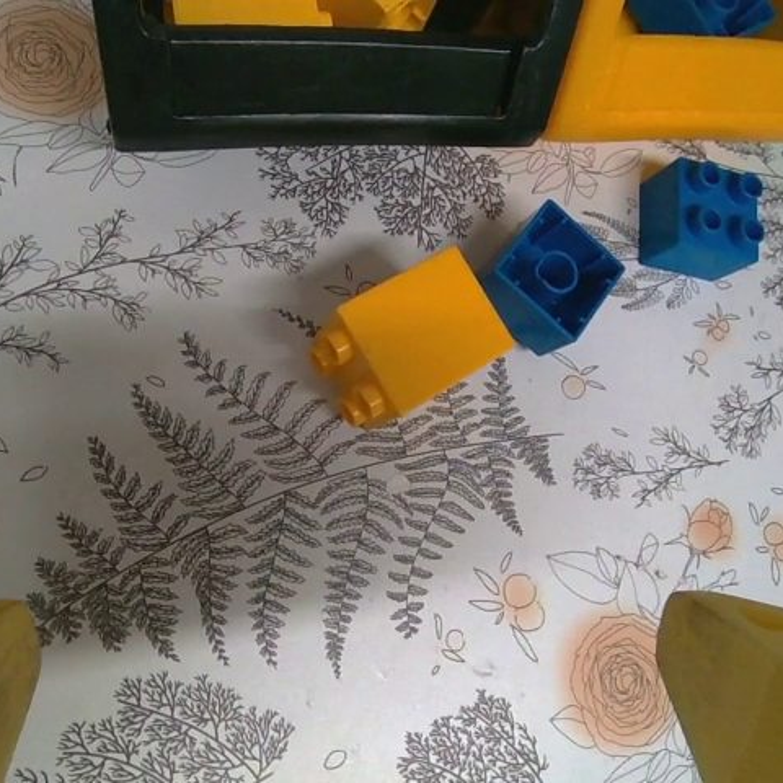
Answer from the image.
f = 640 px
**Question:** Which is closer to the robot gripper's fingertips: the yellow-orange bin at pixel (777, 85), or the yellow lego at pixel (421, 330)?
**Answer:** the yellow lego

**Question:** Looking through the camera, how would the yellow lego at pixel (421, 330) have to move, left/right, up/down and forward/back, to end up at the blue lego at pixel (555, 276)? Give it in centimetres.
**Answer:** 4.4 cm right / 1.9 cm up / 2.9 cm forward

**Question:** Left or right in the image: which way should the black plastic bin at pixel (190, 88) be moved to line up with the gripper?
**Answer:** right

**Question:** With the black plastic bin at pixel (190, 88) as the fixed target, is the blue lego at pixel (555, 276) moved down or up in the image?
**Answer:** up

